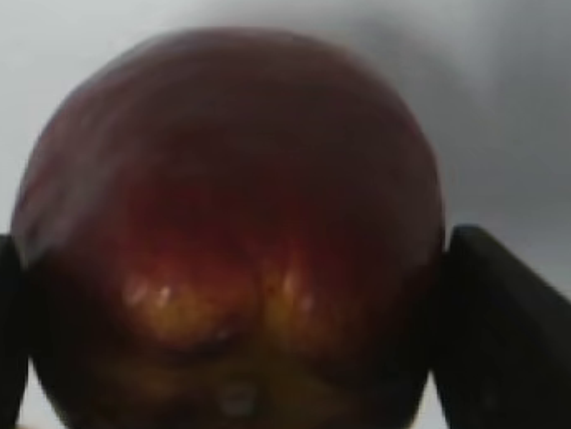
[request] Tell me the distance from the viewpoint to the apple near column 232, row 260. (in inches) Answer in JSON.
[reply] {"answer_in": 3.8}
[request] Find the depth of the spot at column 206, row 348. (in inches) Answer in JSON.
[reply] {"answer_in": 3.8}
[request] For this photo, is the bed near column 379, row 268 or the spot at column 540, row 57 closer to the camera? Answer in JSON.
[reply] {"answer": null}
